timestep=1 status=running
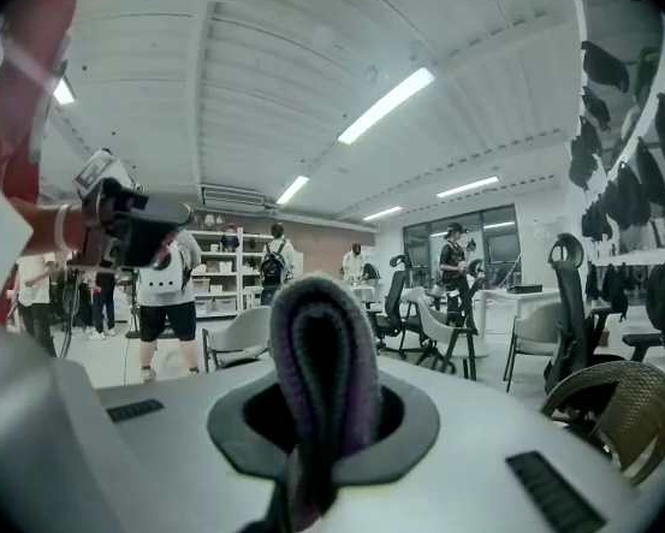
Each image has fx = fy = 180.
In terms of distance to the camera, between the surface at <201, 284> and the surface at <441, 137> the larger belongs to the surface at <201, 284>.
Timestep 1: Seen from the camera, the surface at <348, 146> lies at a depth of 2.3 metres.
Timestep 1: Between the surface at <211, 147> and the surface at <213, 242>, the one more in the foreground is the surface at <211, 147>.
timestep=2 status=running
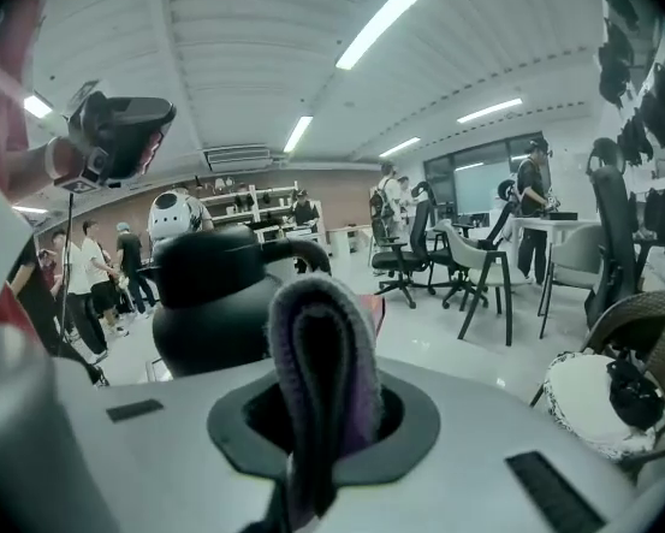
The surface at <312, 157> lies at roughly 4.5 metres from the camera.
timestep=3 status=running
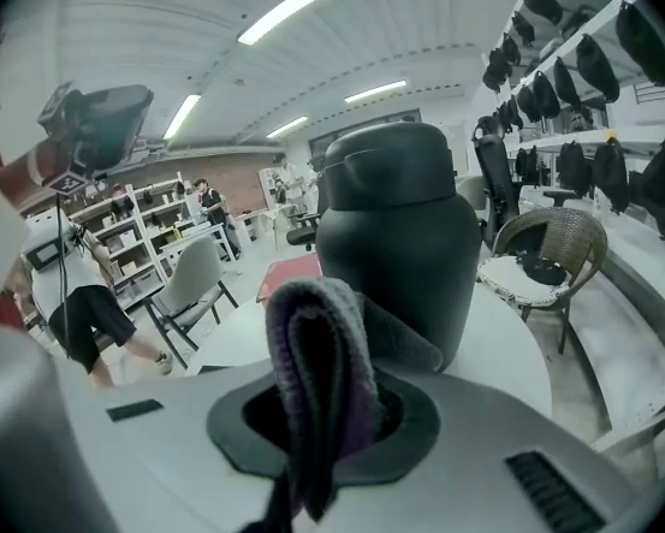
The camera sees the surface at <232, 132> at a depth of 3.6 metres.
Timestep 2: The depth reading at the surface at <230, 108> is 2.0 metres.
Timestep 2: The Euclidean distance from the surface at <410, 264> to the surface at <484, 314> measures 0.8 metres.
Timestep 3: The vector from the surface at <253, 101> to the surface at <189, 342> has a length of 4.1 metres.
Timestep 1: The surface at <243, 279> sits 3.9 metres from the camera.
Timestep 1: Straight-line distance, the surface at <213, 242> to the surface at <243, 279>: 1.1 metres.
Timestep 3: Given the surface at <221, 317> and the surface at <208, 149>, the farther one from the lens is the surface at <208, 149>.
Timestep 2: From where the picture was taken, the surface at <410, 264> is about 1.7 metres away.
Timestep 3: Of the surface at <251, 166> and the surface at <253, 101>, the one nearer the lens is the surface at <253, 101>.
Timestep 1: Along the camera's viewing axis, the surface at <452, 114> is 1.6 metres out.
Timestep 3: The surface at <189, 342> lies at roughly 0.8 metres from the camera.
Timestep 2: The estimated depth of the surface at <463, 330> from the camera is 1.1 metres.
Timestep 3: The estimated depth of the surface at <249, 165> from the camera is 4.7 metres.
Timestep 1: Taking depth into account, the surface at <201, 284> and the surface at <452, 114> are 5.1 metres apart.
